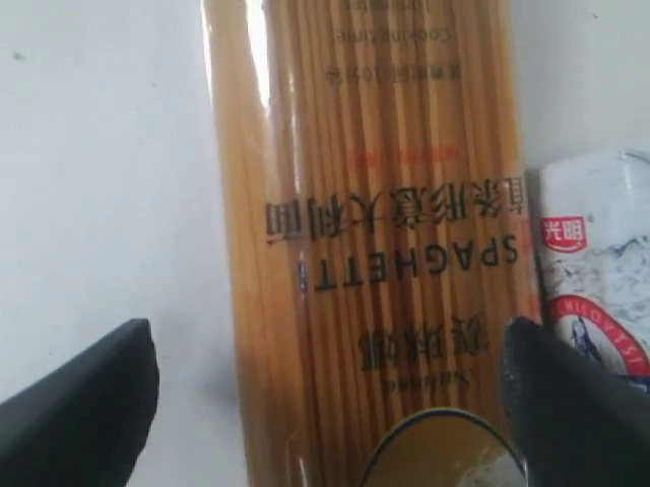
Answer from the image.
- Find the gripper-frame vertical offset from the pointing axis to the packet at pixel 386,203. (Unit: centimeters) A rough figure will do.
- 3 centimeters up
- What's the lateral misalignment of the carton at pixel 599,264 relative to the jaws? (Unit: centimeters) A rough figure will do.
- 7 centimeters to the right
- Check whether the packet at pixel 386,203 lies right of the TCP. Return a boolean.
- true
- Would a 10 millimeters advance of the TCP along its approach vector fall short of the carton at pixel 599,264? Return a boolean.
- true
